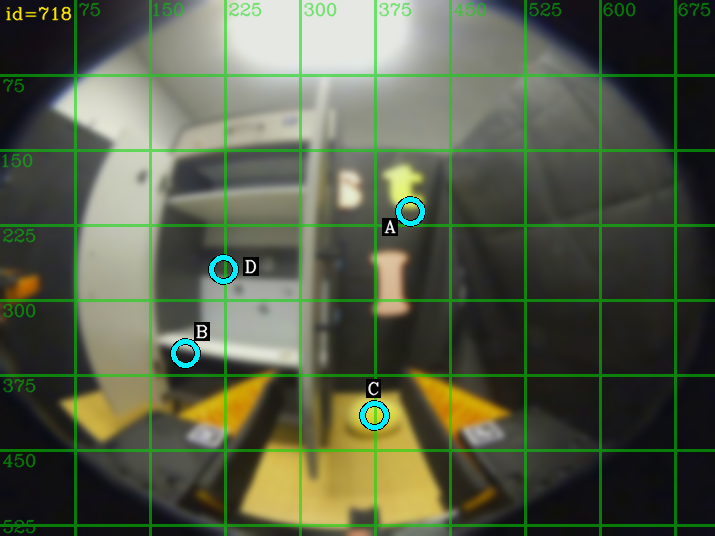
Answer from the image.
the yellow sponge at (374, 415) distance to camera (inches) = 20
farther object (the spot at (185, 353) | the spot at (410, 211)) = spot at (410, 211)
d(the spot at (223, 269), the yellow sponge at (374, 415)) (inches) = 27
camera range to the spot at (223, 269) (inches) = 28
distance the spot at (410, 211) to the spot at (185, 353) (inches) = 41
